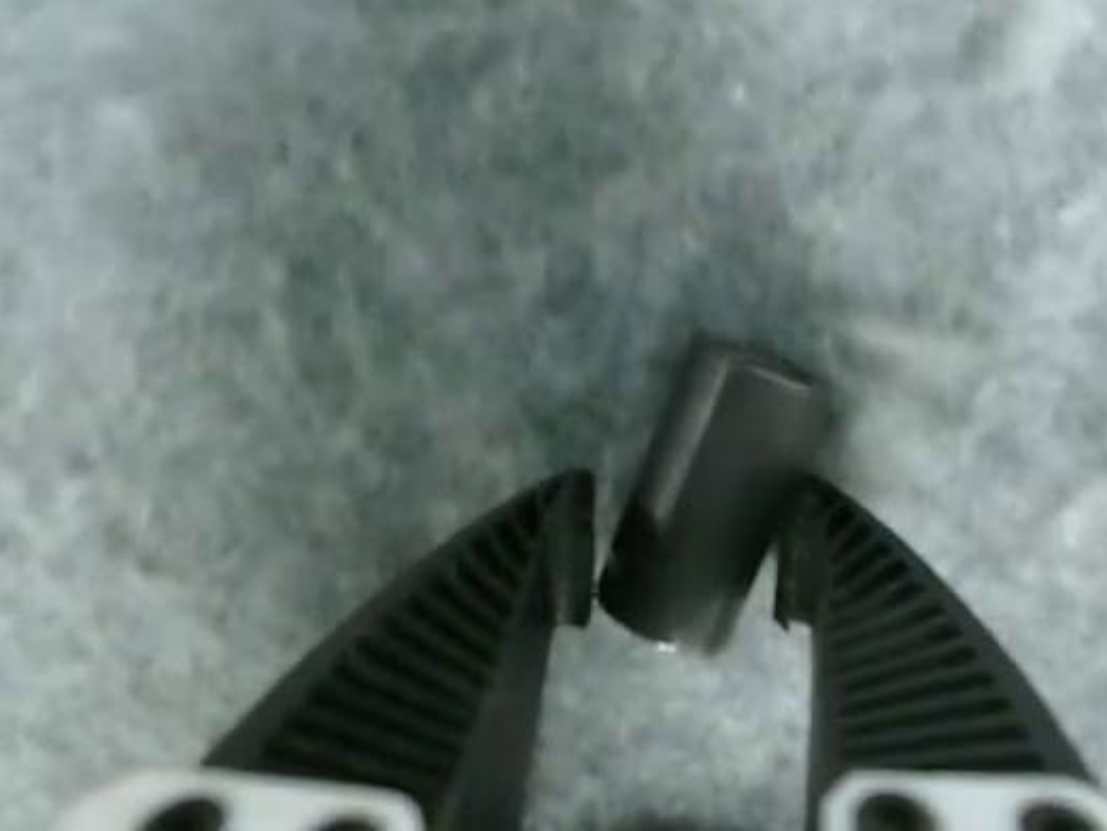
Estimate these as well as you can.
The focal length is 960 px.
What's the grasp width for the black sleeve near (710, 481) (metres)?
Roughly 0.017 metres.
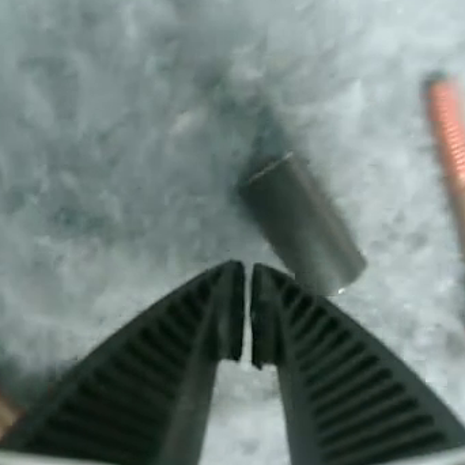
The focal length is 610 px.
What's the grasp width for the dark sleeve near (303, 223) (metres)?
Roughly 0.018 metres.
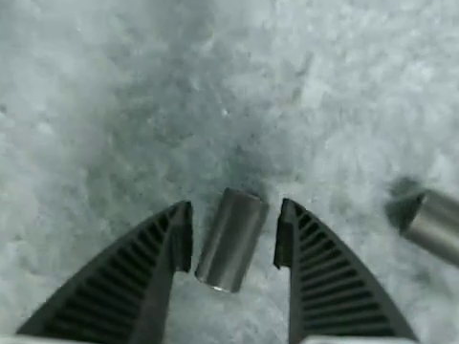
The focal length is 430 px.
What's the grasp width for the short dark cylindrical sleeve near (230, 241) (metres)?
Roughly 0.017 metres.
